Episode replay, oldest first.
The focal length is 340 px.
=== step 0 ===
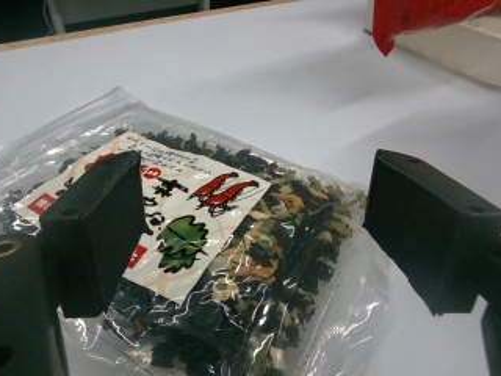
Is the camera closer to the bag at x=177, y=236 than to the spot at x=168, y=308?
no
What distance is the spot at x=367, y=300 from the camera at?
0.186m
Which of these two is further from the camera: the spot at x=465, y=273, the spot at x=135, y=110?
the spot at x=135, y=110
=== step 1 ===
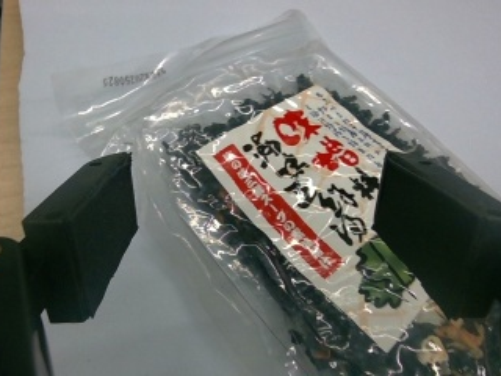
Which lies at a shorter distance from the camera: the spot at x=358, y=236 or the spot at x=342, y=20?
the spot at x=358, y=236
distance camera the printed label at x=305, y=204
0.167m
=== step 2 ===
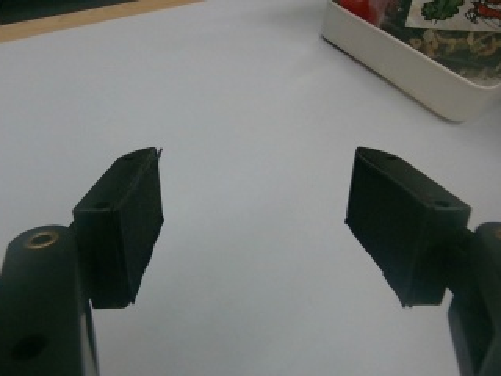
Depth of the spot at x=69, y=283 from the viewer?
0.059m
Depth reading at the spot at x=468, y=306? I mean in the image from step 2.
0.071m
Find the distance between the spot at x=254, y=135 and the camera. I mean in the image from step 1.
0.182m
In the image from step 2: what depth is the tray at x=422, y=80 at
0.369m
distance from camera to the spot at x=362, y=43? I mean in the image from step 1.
0.277m
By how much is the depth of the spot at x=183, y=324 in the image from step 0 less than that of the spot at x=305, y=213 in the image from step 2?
0.117m
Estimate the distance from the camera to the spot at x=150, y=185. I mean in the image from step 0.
0.207m
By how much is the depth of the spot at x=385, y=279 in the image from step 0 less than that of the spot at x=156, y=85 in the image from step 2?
0.134m
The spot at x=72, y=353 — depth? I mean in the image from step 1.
0.130m
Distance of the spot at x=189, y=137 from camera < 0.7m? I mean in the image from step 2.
yes
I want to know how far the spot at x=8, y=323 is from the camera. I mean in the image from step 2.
0.051m
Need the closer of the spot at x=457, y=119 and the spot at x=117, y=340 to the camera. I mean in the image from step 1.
the spot at x=117, y=340
